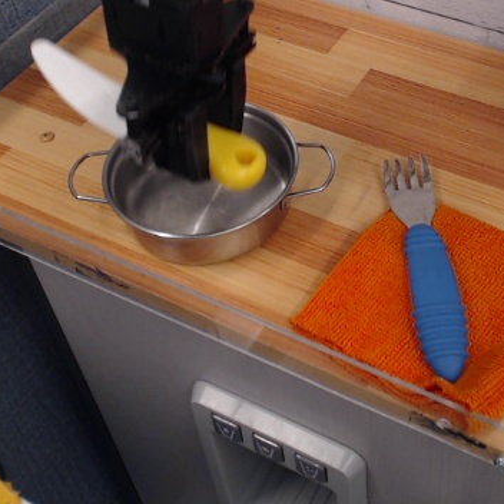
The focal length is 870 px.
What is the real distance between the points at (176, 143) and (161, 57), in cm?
4.0
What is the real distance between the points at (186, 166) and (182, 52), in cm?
6.5
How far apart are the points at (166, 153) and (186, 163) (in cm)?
1.8
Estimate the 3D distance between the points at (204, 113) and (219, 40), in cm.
3.4
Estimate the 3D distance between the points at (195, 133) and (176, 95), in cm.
2.0
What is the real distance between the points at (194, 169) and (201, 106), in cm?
3.4
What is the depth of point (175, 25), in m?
0.373
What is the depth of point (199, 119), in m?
0.397
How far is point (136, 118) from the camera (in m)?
0.369
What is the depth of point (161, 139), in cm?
38.9
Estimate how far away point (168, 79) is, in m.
0.381
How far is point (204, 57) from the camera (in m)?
0.389
